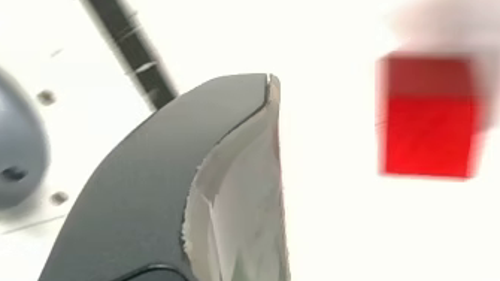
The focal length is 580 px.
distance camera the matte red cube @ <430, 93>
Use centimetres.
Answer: Roughly 23 cm.
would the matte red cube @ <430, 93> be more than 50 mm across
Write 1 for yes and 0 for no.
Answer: 0
